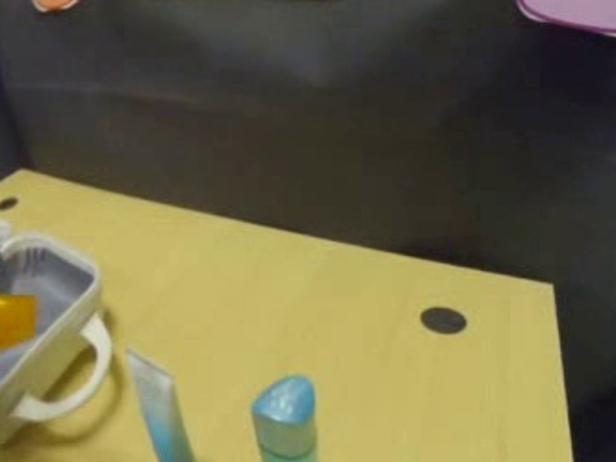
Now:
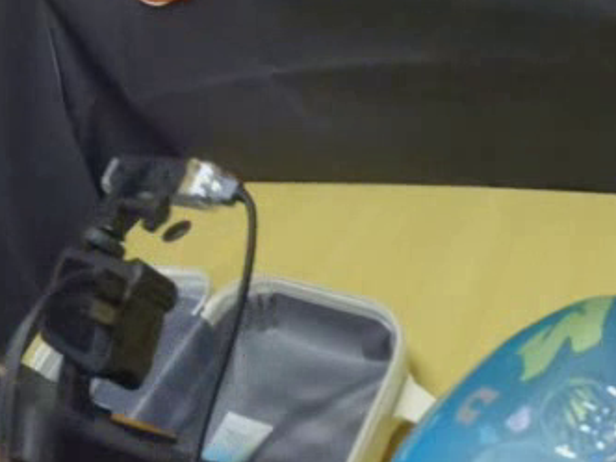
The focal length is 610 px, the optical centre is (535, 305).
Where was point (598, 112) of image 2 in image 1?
[307, 161]
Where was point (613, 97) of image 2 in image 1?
[319, 150]
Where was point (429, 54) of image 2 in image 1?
[193, 97]
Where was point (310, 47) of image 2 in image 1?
[117, 77]
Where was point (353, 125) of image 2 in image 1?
[133, 147]
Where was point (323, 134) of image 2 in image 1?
[112, 151]
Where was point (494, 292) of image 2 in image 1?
[170, 288]
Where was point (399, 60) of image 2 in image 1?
[172, 98]
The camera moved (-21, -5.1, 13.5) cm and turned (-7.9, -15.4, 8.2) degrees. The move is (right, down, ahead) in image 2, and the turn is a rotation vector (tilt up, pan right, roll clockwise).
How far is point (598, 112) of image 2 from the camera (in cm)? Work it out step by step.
Same point in image 1: (307, 161)
Lens distortion: too large to triangulate
Estimated depth ≈ 66.8 cm
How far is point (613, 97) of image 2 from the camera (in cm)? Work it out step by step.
Same point in image 1: (319, 150)
Lens distortion: too large to triangulate
Estimated depth ≈ 65.0 cm
